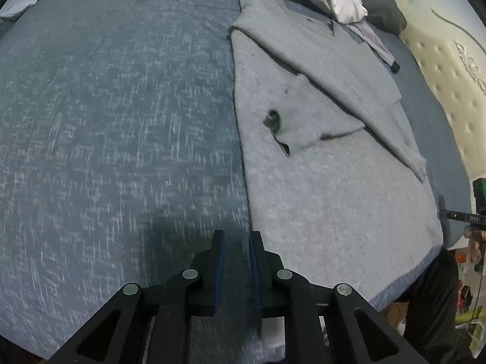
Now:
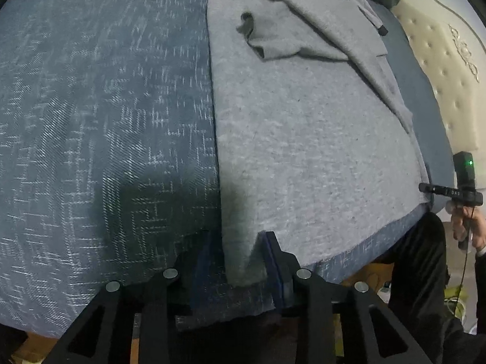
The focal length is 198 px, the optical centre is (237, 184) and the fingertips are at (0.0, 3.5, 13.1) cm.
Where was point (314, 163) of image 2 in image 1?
[329, 250]
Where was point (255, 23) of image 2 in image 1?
[281, 120]
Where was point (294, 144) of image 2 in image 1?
[313, 237]
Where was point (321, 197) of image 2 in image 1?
[333, 278]
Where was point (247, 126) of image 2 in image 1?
[278, 233]
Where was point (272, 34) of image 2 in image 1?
[296, 124]
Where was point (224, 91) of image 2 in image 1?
[258, 204]
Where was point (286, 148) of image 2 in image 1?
[306, 243]
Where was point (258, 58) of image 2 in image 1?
[285, 154]
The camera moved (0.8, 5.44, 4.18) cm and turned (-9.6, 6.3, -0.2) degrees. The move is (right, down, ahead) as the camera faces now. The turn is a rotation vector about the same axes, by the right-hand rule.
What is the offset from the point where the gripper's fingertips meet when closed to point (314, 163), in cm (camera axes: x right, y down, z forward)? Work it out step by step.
Same point in image 1: (329, 250)
Lens distortion: too large to triangulate
Depth by eye ≈ 16.2 cm
Right of the camera ≈ 6.7 cm
Down from the camera ≈ -1.8 cm
Offset = (right, down, depth) - fingertips = (6.7, -1.8, 16.2) - (0.0, 3.5, 13.1) = (6.7, -5.3, 3.1) cm
If I closed now, would that point be between the fingertips? no
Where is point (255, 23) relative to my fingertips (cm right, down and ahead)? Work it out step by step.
Same point in image 1: (281, 120)
Lens distortion: too large to triangulate
Depth by eye ≈ 15.1 cm
Right of the camera ≈ 1.8 cm
Down from the camera ≈ -16.4 cm
Offset = (right, down, depth) - fingertips = (1.8, -16.4, 15.1) - (0.0, 3.5, 13.1) = (1.8, -19.9, 2.0) cm
If I closed now, would that point be between the fingertips? no
